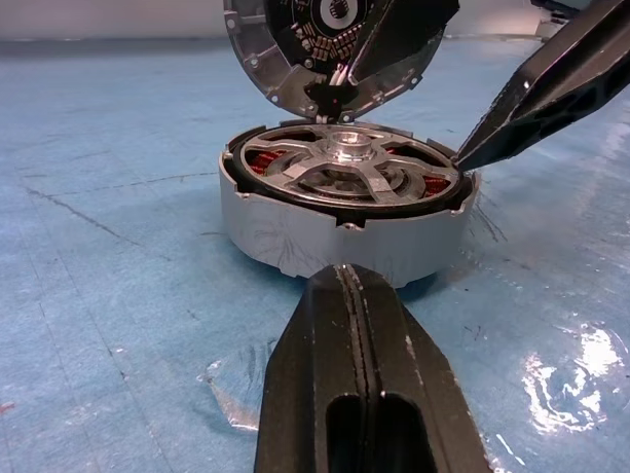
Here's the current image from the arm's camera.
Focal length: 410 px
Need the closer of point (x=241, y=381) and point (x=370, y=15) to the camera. Point (x=241, y=381)
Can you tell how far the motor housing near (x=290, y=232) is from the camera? About 125 millimetres
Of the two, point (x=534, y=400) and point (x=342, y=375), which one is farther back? Point (x=534, y=400)
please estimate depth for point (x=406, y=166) About 146 millimetres
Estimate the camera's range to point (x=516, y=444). About 99 millimetres
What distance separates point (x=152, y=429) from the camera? About 95 millimetres
